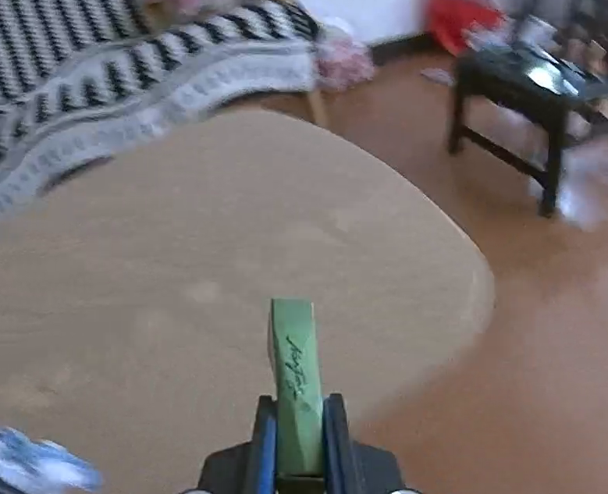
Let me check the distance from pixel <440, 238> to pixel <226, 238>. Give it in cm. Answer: 17.4 centimeters
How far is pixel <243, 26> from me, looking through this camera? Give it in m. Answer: 1.080 meters
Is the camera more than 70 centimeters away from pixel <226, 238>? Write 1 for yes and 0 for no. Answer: 0
